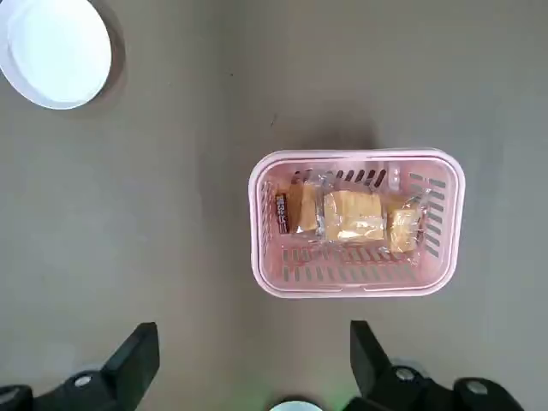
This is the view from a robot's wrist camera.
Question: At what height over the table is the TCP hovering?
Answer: 42.5 cm

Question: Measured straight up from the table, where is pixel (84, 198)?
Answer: 0.0 cm

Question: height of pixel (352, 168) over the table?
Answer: 4.4 cm

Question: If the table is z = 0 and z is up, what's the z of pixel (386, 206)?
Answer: 8.8 cm

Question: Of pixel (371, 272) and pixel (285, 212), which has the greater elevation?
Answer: pixel (371, 272)

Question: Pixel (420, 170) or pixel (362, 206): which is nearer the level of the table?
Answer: pixel (420, 170)

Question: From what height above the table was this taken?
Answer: 56.4 cm

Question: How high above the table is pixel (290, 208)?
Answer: 6.8 cm

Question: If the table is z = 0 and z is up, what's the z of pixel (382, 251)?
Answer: 6.3 cm

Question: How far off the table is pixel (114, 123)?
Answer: 0.0 cm

